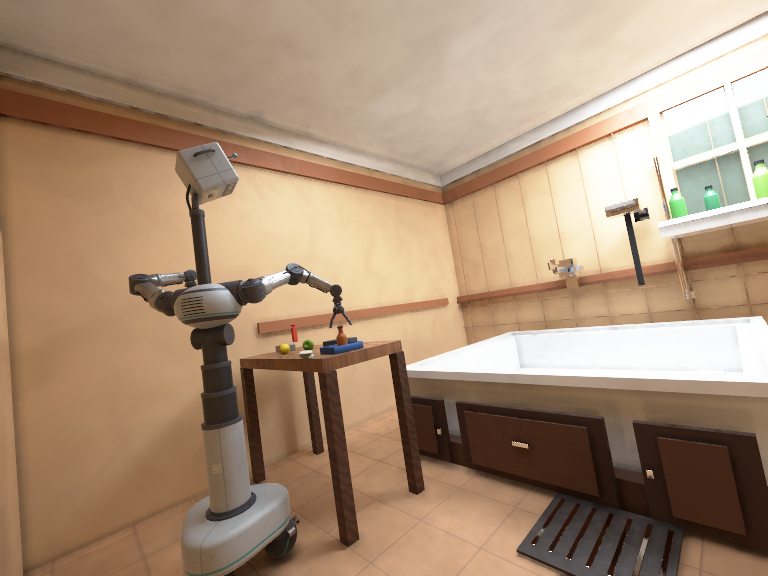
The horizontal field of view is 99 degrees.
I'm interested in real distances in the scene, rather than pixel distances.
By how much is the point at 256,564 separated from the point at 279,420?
3.628 ft

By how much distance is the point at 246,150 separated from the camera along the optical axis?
252.1 cm

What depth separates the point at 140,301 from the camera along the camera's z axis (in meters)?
1.95

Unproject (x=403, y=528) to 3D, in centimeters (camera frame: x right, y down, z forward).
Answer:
(8.5, 104.6, 142.3)

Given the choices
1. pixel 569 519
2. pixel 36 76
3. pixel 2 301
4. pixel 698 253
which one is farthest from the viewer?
pixel 698 253

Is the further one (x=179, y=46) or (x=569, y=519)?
(x=179, y=46)

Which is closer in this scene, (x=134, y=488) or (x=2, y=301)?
(x=2, y=301)

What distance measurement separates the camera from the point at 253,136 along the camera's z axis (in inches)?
101.53

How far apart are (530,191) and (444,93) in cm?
150.0

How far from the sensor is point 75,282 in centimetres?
177.2

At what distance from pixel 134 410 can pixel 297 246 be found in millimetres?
1528

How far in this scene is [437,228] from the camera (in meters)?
4.13

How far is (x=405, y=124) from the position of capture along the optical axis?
2.98m

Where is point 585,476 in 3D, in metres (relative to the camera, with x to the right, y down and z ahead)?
(0.848, 0.793, 1.377)

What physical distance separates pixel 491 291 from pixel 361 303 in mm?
1644

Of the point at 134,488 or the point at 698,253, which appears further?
the point at 698,253

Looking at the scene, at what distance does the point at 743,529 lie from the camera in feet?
3.45

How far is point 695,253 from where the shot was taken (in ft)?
8.58

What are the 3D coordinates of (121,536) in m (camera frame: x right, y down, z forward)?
(-1.354, 1.282, 1.688)

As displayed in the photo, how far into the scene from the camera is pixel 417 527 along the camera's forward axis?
4.646 ft

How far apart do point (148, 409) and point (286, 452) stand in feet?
3.16

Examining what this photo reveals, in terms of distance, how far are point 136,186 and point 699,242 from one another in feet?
13.41

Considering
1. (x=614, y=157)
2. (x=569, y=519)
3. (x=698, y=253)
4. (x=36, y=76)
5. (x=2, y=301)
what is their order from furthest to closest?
(x=614, y=157) → (x=698, y=253) → (x=36, y=76) → (x=2, y=301) → (x=569, y=519)
